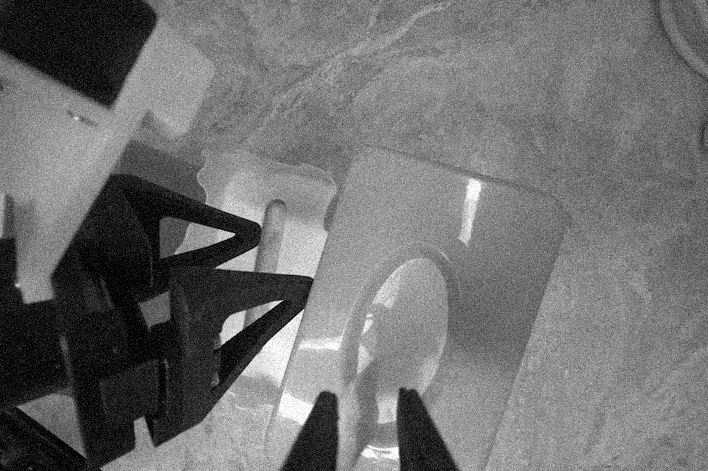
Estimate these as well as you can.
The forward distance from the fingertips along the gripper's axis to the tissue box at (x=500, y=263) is 5.9cm.
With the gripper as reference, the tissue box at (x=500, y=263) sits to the right.
